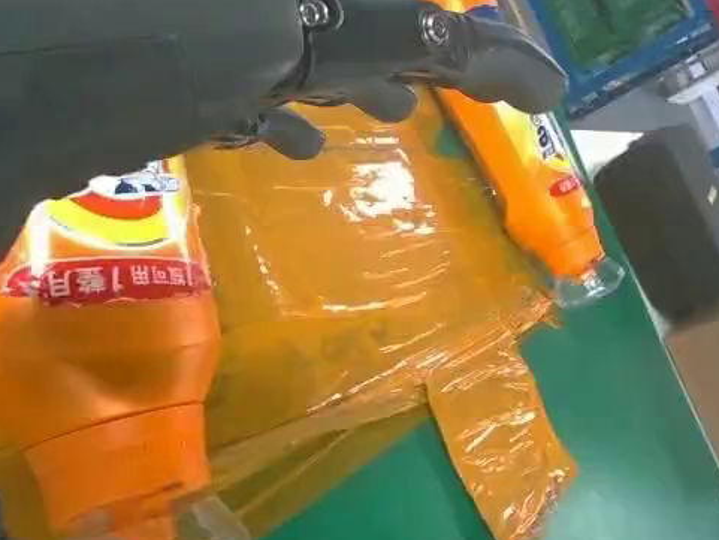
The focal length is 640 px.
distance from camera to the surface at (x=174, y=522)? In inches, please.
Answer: Approx. 8.3 in.
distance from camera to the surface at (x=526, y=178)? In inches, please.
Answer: Approx. 20.8 in.
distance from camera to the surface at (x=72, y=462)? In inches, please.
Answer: Approx. 8.0 in.
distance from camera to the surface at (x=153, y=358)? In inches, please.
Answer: Approx. 8.5 in.
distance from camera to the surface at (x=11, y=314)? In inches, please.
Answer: Approx. 7.9 in.
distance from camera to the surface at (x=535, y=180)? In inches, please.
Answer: Approx. 20.7 in.
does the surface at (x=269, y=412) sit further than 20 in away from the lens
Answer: No.
